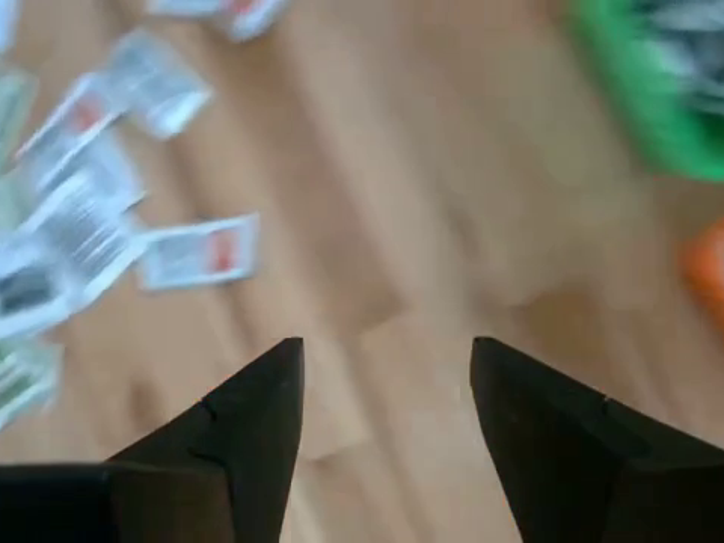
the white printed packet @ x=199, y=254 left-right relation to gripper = left
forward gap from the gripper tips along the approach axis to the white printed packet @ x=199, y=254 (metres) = 0.15
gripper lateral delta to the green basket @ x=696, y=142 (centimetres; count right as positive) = 13
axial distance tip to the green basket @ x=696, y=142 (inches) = 4
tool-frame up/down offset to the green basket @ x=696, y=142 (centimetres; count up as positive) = 4
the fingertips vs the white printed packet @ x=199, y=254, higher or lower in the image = lower
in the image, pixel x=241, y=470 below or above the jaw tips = below
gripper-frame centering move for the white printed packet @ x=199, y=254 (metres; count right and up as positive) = -0.09, -0.03
